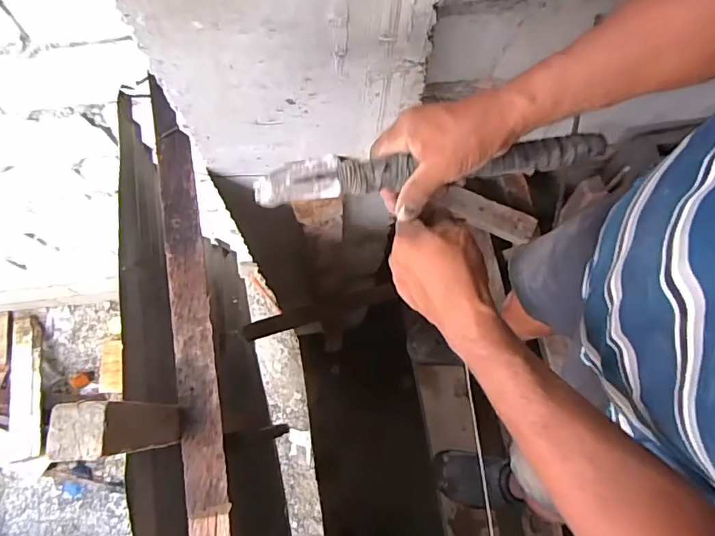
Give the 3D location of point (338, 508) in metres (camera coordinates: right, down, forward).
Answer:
(-0.076, 0.965, 2.018)

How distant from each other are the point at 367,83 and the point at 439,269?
0.27 m

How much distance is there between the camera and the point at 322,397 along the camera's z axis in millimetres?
2182

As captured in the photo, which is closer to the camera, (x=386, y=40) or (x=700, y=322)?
(x=700, y=322)

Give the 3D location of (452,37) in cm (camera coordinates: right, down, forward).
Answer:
(16.1, -39.6, 87.5)

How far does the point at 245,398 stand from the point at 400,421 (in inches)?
36.77

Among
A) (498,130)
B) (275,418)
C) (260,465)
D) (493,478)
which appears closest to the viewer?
(498,130)

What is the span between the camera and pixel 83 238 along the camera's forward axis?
192.1cm

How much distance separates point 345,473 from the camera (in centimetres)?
207.7

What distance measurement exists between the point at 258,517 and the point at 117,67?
1510 mm

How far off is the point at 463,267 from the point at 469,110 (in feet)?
0.42

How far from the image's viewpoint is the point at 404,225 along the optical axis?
45.0 cm

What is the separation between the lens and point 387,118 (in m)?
0.66

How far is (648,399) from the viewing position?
0.37 metres

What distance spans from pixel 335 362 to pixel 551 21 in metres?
1.65

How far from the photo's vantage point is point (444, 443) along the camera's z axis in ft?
3.86

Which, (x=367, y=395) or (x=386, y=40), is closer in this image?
(x=386, y=40)

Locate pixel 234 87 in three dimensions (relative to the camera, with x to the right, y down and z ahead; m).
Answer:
(-0.133, -0.195, 0.540)

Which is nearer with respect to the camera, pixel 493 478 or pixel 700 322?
pixel 700 322

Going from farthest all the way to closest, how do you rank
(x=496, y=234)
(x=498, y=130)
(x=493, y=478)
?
1. (x=496, y=234)
2. (x=493, y=478)
3. (x=498, y=130)

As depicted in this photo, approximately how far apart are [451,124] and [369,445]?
1.93 m

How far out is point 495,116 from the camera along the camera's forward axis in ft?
1.35

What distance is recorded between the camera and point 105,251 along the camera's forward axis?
2.08 m
